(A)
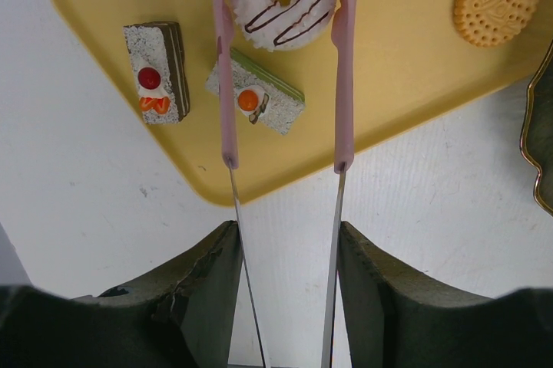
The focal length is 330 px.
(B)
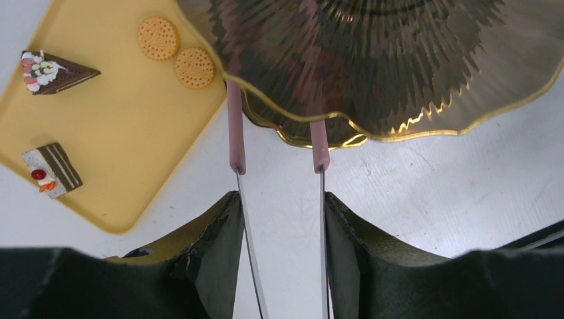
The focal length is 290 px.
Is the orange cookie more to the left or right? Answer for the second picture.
Left
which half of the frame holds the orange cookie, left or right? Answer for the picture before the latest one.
Right
